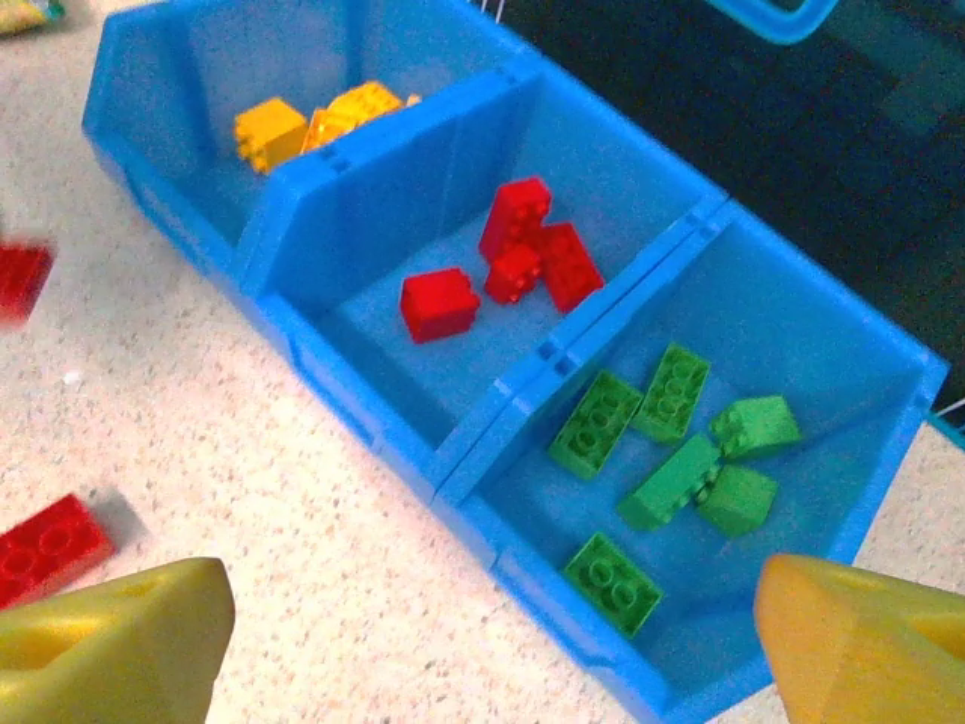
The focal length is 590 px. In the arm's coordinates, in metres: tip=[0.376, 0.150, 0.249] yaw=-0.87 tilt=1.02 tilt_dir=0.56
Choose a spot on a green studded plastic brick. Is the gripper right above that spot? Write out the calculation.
Green studded plastic brick: pixel (600, 572)
Going straight down, the gripper lands at: (382, 682)
Gap right in the picture ≈ 0.110 m
Gap up in the picture ≈ 0.053 m
Picture right, in the arm's axes = (cos(yaw), sin(yaw)) = (cos(-0.87), sin(-0.87)) = (0.645, -0.764)
Picture up, in the arm's axes = (-sin(yaw), cos(yaw)) = (0.764, 0.645)
Move = gap right * picture right + gap up * picture up = 0.110 * (0.645, -0.764) + 0.053 * (0.764, 0.645) = (0.111, -0.050) m
Target = tip + move = (0.376, 0.150) + (0.111, -0.050) = (0.487, 0.100) m
Distance to move = sqrt(0.111^2 + (-0.050)^2) = 0.122 m
Lined up (within 0.02 m)? 0.122 >= 0.02, so no
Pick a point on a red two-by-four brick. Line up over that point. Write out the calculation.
Red two-by-four brick: pixel (55, 546)
Going straight down, the gripper lands at: (382, 682)
Gap right in the picture ≈ -0.158 m
Gap up in the picture ≈ 0.053 m
Picture right, in the arm's axes = (cos(yaw), sin(yaw)) = (cos(-0.87), sin(-0.87)) = (0.645, -0.764)
Picture up, in the arm's axes = (-sin(yaw), cos(yaw)) = (0.764, 0.645)
Move = gap right * picture right + gap up * picture up = -0.158 * (0.645, -0.764) + 0.053 * (0.764, 0.645) = (-0.061, 0.155) m
Target = tip + move = (0.376, 0.150) + (-0.061, 0.155) = (0.315, 0.305) m
Distance to move = sqrt((-0.061)^2 + 0.155^2) = 0.167 m
Lined up already (within 0.02 m)? 0.167 >= 0.02, so no
